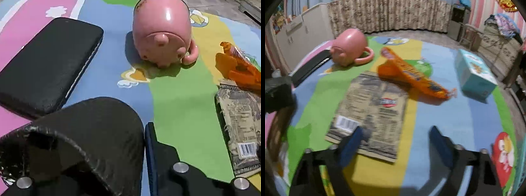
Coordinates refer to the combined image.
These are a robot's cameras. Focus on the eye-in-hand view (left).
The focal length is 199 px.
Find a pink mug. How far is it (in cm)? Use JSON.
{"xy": [161, 31], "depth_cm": 21.2}
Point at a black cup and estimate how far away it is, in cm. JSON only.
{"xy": [81, 133], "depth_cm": 7.3}
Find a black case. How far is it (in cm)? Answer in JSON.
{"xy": [49, 66], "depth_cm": 19.7}
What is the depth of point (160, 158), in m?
0.085
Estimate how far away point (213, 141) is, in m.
0.185
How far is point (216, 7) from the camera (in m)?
1.799
